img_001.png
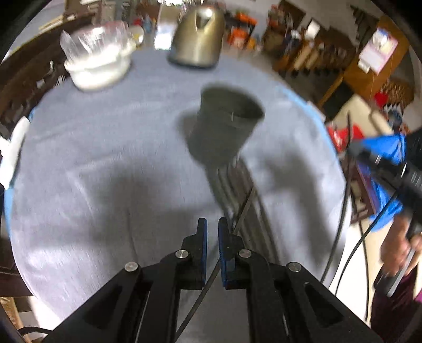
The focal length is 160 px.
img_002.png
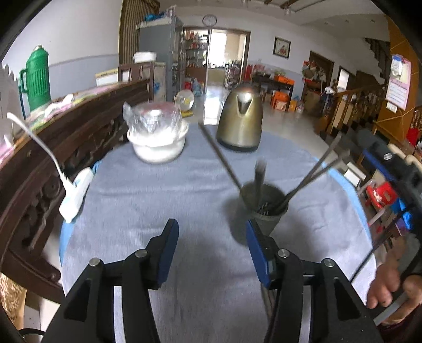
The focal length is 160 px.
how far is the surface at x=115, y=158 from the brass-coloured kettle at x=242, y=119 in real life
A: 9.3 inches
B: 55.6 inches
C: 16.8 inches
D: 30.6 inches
C
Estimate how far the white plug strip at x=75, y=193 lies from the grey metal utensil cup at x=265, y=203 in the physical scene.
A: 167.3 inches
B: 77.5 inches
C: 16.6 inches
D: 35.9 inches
C
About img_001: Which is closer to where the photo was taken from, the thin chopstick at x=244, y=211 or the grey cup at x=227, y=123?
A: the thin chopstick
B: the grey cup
B
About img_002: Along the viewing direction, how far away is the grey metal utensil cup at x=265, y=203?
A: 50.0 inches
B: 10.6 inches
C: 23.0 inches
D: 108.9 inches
B
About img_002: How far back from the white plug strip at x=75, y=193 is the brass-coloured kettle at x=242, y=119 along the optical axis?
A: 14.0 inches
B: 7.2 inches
B
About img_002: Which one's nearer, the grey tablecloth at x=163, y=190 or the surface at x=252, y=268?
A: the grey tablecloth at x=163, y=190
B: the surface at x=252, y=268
B
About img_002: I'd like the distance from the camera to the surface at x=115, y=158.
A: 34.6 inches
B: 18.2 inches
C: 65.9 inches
B
